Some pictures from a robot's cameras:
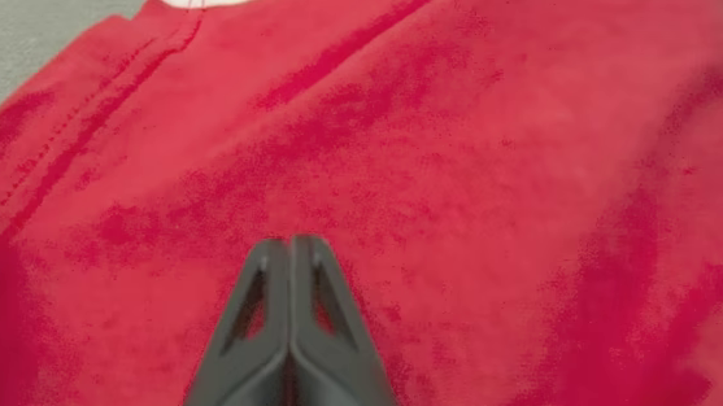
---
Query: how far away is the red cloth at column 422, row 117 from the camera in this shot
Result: It's roughly 12.3 centimeters from the lens.
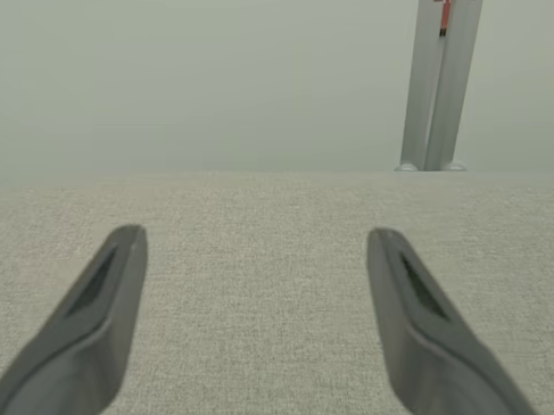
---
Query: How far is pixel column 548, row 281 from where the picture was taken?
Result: Close to 34.4 centimeters.
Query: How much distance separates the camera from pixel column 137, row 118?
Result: 78.6 centimeters, roughly.
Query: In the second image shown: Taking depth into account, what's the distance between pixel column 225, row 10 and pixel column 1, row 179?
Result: Estimated: 42.9 centimeters.
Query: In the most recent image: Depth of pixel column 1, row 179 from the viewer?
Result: Pixel column 1, row 179 sits about 82.7 centimeters away.
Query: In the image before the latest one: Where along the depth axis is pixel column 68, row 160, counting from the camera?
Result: Around 13.9 centimeters.
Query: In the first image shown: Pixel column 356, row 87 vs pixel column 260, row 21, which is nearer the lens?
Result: Looks like pixel column 356, row 87.
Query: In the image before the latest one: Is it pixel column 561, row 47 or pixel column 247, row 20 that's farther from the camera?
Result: I'd go with pixel column 247, row 20.
